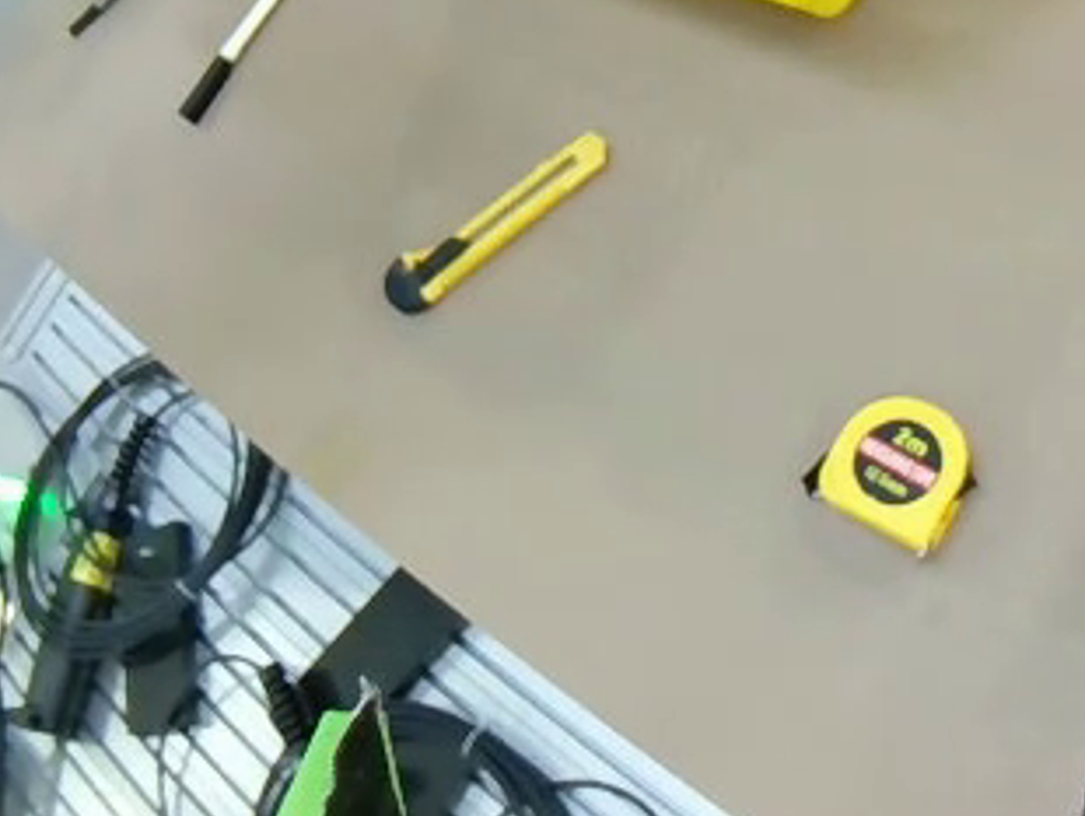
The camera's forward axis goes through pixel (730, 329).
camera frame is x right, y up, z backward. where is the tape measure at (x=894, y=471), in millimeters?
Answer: (70, -59, -535)
